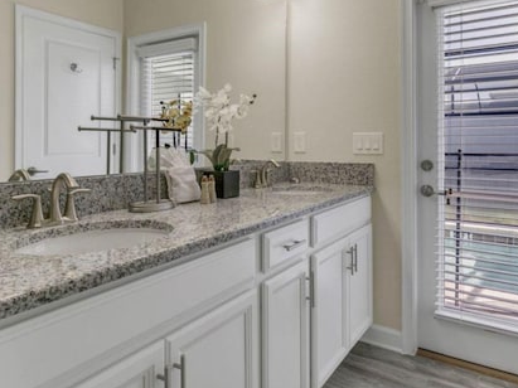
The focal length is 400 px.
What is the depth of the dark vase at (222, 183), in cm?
186.6
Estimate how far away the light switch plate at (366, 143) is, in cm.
228.1
